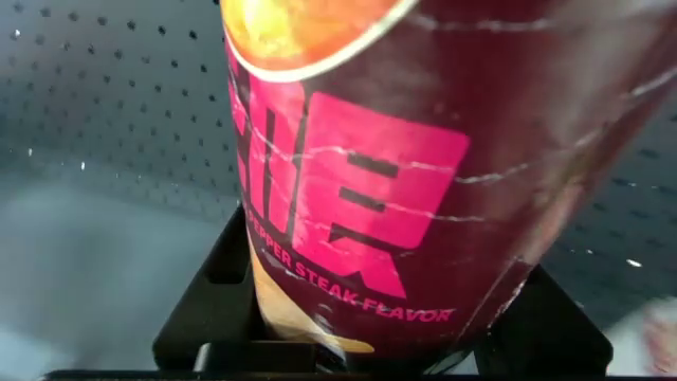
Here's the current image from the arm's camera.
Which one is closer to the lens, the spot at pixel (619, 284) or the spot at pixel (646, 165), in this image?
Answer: spot at pixel (646, 165)
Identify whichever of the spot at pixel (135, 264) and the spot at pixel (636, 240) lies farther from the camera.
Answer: spot at pixel (135, 264)
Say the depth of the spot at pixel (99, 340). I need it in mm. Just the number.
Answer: 332
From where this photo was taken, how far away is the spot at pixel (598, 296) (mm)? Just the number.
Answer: 353
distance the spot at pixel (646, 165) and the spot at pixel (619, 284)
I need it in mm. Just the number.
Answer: 146
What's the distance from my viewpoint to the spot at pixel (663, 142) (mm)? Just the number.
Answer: 237
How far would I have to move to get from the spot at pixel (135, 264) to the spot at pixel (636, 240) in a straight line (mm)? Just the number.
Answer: 499
